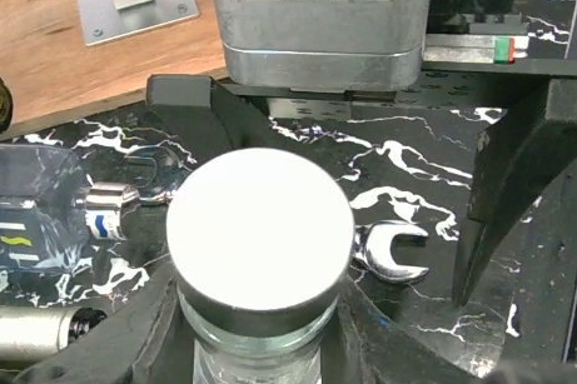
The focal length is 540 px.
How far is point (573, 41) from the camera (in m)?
0.44
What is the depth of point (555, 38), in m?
0.44
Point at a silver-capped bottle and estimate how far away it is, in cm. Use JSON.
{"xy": [260, 223], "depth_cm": 9.5}
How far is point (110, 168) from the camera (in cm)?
40.5
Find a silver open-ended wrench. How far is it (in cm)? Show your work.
Position in the image: (376, 235)
Endpoints: (391, 220), (391, 282)
Apparent size = 282 - 220 = 62 px
Real size ~ 4.2 cm
Distance = focal length * real size / apparent size = 540 * 4.2 / 62 = 36.6 cm
